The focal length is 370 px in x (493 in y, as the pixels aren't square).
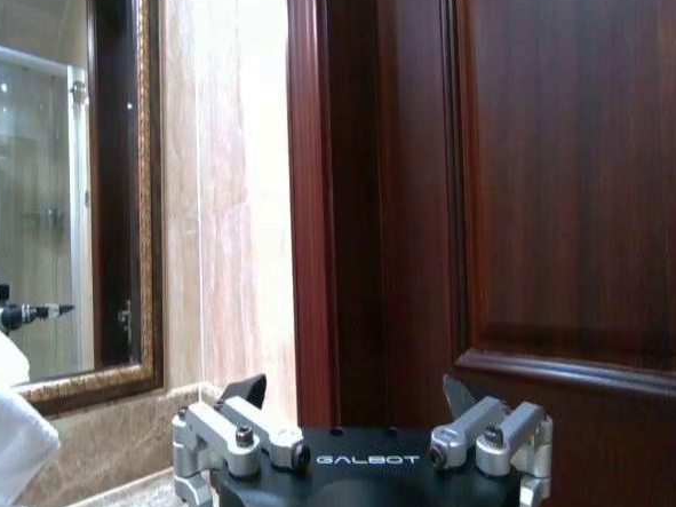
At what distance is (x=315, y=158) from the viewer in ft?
1.65

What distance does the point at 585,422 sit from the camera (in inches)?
14.15

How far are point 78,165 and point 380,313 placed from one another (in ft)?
5.47

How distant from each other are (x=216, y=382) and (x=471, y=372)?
1.692ft

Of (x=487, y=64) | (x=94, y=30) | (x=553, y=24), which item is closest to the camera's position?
(x=553, y=24)

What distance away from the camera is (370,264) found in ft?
1.76

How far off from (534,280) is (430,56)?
255 mm

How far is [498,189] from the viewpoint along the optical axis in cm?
42.9

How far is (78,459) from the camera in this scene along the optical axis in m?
0.63

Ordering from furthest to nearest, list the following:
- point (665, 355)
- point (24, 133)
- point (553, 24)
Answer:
point (24, 133)
point (553, 24)
point (665, 355)

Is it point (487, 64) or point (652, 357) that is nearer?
point (652, 357)

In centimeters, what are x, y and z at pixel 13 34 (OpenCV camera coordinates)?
(-121.8, -61.3, 138.5)

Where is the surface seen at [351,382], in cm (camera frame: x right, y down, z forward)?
(1.7, 13.3, 50.5)

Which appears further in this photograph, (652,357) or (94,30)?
(94,30)

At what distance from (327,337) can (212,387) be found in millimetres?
370

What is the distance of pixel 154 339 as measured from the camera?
718 millimetres

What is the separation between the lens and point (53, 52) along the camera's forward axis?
142.4 centimetres

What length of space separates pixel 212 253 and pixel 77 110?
1.25 m

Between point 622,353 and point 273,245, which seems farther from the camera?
point 273,245

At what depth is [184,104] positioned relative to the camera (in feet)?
2.66

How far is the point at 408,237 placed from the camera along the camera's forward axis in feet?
1.70

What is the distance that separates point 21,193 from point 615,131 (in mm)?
1281

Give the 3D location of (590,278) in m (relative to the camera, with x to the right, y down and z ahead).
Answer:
(0.246, 0.018, 0.361)
